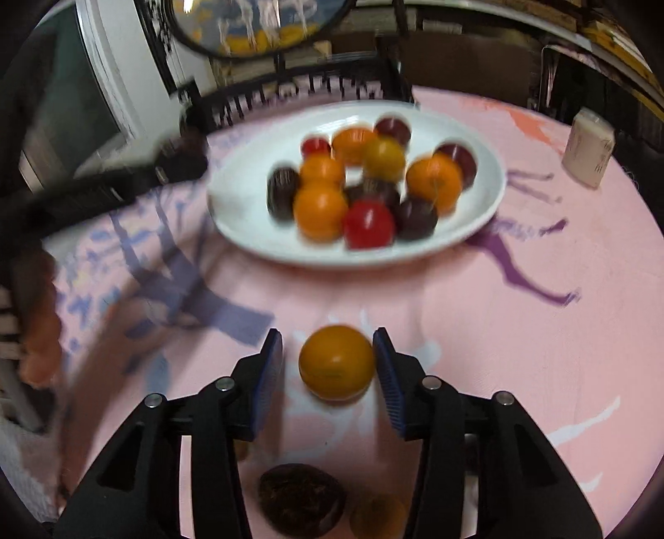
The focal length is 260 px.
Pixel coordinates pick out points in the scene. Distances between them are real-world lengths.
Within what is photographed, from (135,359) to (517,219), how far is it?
324 millimetres

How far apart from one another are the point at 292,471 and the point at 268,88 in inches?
18.15

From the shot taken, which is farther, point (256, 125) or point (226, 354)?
point (256, 125)

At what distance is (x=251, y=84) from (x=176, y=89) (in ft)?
0.46

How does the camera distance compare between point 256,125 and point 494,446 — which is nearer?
point 494,446

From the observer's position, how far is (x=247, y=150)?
244 millimetres

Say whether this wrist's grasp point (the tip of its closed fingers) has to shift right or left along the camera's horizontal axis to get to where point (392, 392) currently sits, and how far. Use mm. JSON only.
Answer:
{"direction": "right", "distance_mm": 22}

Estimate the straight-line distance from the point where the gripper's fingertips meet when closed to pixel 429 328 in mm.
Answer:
55

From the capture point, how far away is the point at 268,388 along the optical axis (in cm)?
9.0

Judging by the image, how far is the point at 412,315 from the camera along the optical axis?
5.42 inches

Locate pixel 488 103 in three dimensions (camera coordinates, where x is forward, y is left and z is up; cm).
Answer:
(33.0, -29.8, 31.2)

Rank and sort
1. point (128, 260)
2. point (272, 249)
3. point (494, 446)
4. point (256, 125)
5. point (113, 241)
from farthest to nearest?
point (256, 125) → point (113, 241) → point (128, 260) → point (272, 249) → point (494, 446)

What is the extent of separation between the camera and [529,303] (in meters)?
0.12

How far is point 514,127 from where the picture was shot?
0.27 m

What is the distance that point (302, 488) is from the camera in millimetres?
77

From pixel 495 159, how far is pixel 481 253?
3.46 inches

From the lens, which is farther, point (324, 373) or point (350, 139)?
point (350, 139)

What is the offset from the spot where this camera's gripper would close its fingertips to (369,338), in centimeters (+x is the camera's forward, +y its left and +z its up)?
(0.6, -2.1, 0.0)

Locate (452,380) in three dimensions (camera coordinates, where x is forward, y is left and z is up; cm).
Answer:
(11.2, -6.4, -5.7)

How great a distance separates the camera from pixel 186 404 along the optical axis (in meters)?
0.07

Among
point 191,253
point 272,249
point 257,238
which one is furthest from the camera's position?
point 191,253

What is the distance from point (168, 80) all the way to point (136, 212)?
0.24 metres

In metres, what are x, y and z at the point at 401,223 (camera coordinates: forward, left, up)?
(0.141, -0.042, 0.027)

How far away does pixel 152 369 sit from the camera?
0.14 metres

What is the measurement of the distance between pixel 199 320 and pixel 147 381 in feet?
0.21

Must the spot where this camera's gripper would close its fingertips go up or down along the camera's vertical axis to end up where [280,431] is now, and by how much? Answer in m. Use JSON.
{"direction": "down", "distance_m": 0.047}

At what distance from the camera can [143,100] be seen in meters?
0.77
